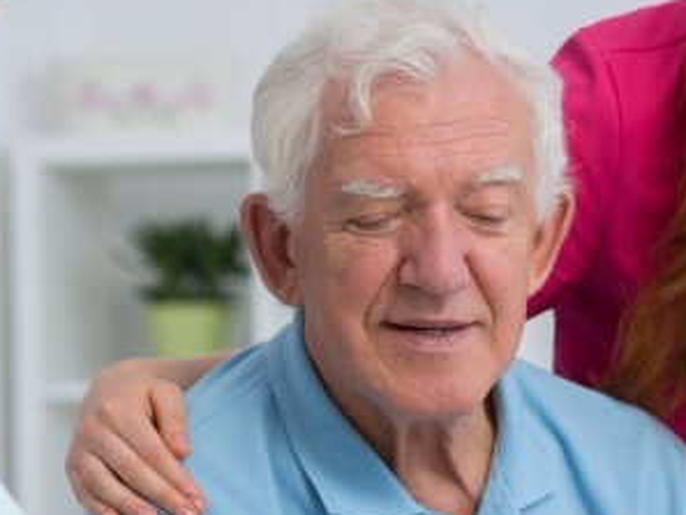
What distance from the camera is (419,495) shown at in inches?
65.4

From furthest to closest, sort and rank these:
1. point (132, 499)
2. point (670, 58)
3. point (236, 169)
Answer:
1. point (236, 169)
2. point (670, 58)
3. point (132, 499)

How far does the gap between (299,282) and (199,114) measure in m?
2.26

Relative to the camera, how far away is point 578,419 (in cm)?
176

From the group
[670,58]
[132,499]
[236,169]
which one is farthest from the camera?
[236,169]

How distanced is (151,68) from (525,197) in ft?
7.72

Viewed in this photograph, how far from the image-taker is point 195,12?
13.4 feet

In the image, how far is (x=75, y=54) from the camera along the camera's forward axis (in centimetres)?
415

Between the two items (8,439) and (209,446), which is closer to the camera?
(209,446)

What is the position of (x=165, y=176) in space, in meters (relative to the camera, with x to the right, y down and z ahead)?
(-0.34, -0.16, 4.10)

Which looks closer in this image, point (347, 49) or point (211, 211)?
point (347, 49)

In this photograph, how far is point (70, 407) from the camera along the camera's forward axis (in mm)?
4013

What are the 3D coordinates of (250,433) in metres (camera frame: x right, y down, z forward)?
(-0.07, 0.14, 1.64)

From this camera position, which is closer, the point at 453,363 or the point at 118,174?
the point at 453,363

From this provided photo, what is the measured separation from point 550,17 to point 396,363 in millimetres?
2339

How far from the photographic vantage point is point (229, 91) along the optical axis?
13.0ft

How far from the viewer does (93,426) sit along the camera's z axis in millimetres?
1613

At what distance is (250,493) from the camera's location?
160 centimetres

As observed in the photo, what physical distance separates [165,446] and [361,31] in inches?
14.1

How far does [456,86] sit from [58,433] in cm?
249

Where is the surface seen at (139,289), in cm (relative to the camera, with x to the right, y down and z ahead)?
(-39, 6, 401)

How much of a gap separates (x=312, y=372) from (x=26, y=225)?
7.55ft

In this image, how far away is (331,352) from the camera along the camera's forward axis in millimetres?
1640
